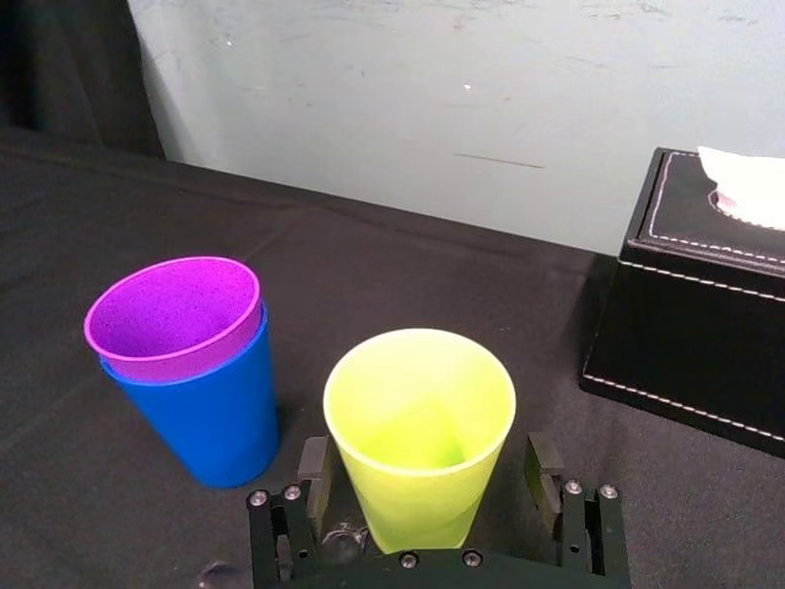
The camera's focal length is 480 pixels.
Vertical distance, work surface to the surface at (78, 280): 0.0 centimeters.
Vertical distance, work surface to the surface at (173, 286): 8.5 centimeters.
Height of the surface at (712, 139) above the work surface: 2.0 centimeters.
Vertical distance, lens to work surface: 20.6 centimeters.
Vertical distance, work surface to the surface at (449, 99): 2.6 centimeters.
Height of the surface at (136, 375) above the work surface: 8.6 centimeters.
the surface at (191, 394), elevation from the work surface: 7.5 centimeters.
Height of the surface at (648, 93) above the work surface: 5.9 centimeters.
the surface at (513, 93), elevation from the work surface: 4.2 centimeters.
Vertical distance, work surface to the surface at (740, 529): 0.0 centimeters.
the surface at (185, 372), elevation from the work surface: 8.6 centimeters.
